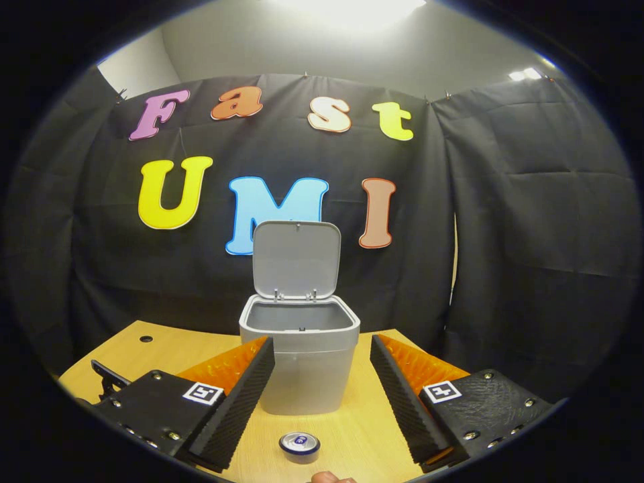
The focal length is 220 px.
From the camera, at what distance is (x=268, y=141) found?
0.679 meters

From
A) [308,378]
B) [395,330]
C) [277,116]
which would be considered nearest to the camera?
[308,378]

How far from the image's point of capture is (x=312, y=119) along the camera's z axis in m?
0.714

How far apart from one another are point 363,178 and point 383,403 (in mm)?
811

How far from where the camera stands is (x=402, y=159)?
0.791 metres

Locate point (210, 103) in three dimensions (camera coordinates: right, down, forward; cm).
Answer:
(-46.9, -66.6, 62.4)

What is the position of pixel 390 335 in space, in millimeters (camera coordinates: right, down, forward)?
(267, 412, 719)

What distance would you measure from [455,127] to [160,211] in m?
1.279

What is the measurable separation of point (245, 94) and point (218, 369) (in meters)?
1.013

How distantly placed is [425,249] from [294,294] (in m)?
0.584

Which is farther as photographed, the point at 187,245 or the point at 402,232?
the point at 402,232

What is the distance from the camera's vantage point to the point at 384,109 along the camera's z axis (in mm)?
769

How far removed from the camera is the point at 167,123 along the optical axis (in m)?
0.579

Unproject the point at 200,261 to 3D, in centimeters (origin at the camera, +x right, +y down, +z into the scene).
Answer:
(-41.3, 7.3, 63.6)

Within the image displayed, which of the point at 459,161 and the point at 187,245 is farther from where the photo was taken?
the point at 459,161

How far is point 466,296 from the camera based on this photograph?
658 mm

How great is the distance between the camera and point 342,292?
760mm

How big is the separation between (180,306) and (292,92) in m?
1.067

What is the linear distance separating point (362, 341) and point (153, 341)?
2.429 feet

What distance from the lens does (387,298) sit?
808 mm

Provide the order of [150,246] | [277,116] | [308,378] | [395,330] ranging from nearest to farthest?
1. [308,378]
2. [150,246]
3. [277,116]
4. [395,330]

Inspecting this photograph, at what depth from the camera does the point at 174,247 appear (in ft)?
2.003

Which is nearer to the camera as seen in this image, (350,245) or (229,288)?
(229,288)
